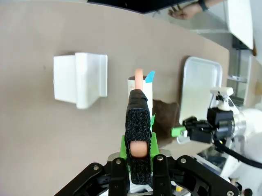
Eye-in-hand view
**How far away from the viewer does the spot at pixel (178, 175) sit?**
The estimated depth of the spot at pixel (178, 175) from the camera is 10.1 centimeters.

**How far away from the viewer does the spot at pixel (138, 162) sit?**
The estimated depth of the spot at pixel (138, 162) from the camera is 11.7 centimeters.

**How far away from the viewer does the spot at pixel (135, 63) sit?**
The estimated depth of the spot at pixel (135, 63) from the camera is 42.5 centimeters.

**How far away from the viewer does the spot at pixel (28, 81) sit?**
The estimated depth of the spot at pixel (28, 81) from the camera is 28.7 centimeters.

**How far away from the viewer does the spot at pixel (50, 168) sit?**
The estimated depth of the spot at pixel (50, 168) from the camera is 36.8 centimeters.

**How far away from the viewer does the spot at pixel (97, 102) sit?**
The estimated depth of the spot at pixel (97, 102) from the camera is 39.8 centimeters.

